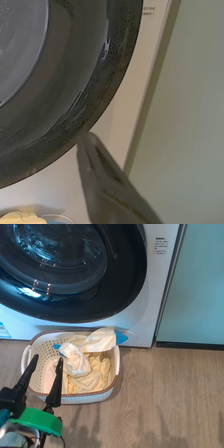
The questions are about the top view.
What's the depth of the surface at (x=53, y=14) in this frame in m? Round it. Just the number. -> 0.36
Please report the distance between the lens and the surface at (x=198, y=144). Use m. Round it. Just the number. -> 0.58
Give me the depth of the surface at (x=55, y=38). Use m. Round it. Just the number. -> 0.37
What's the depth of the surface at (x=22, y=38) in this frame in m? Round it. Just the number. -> 0.38
